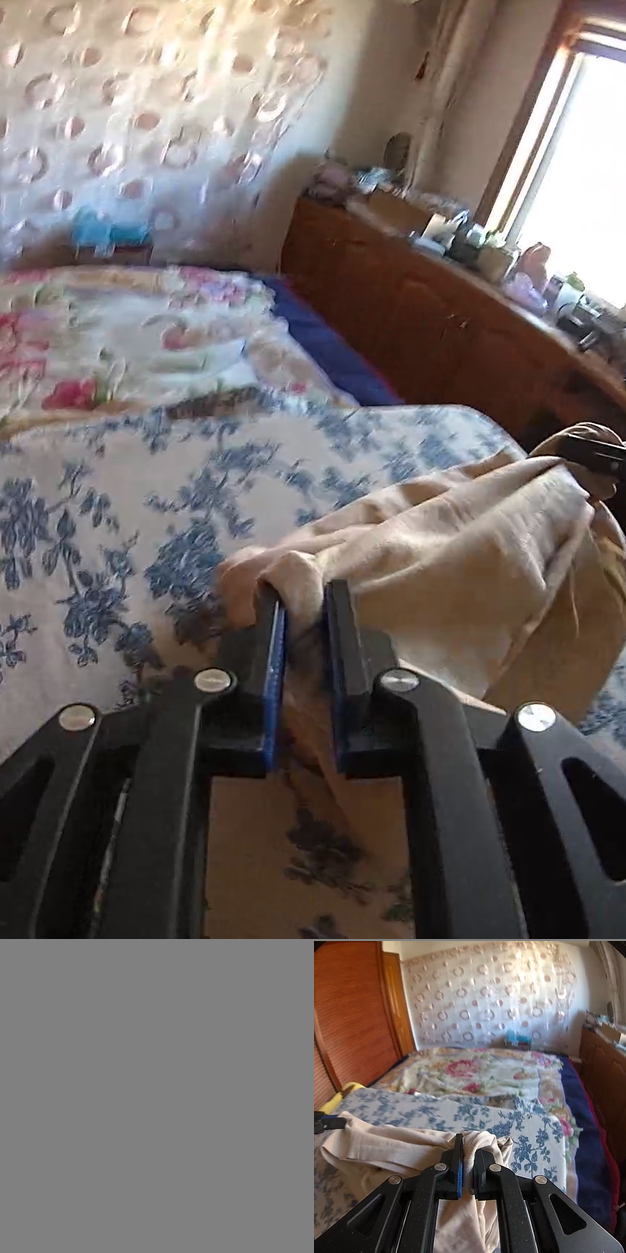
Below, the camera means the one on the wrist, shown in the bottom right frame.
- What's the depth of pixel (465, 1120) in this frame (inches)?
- 11.2 in.
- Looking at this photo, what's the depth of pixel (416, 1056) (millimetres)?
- 1285 mm.
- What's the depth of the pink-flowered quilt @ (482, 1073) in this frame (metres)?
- 0.989 m.
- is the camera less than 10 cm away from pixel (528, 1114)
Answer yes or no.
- No.
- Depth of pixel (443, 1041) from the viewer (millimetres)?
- 2090 mm.
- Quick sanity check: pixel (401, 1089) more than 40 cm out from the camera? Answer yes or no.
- Yes.
